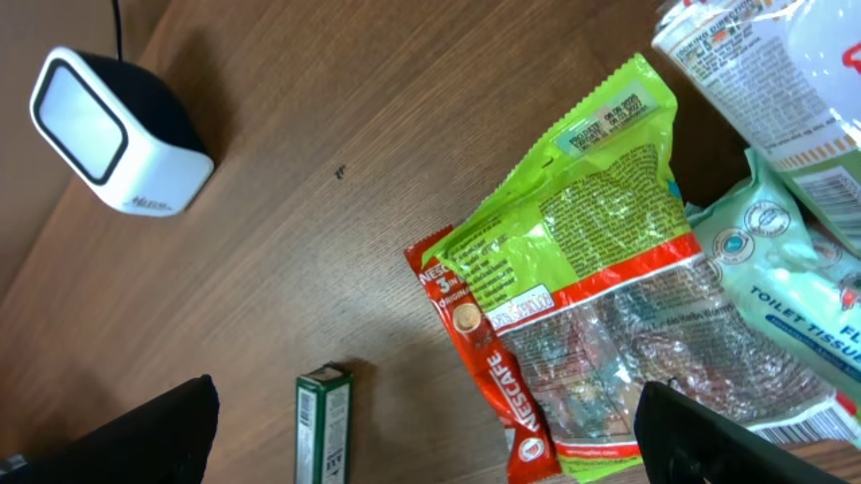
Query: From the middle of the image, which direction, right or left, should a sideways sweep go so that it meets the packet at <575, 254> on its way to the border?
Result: right
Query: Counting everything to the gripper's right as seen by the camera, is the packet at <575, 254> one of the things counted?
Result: yes
